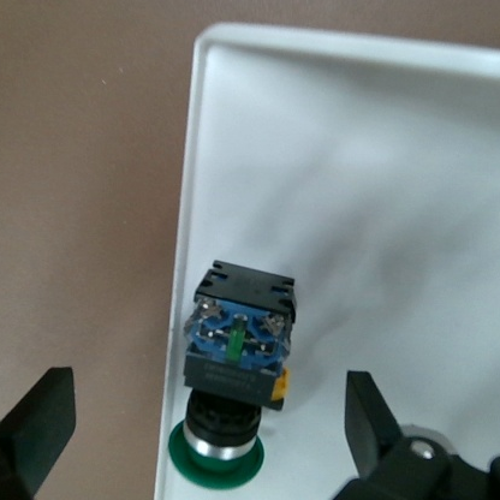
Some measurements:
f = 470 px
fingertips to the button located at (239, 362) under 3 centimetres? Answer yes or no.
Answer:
Yes.
